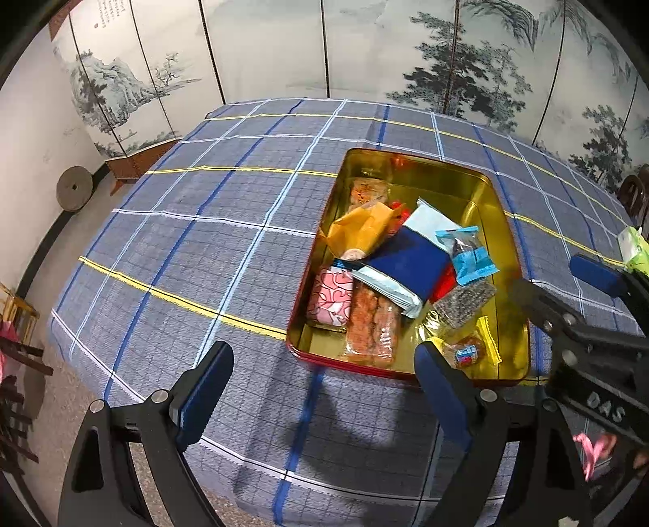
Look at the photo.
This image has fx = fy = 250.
Between the desk seen at x=195, y=251 and the red wrapper seen at x=445, y=280, which is further from where the shot was taken? Format: JSON Answer: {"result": "desk"}
Looking at this photo, what's the depth of the gold rectangular tin seen at x=478, y=180 in cm? Format: JSON Answer: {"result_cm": 24.1}
70cm: is the spot at x=194, y=93 farther than that from the camera? Format: JSON Answer: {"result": true}
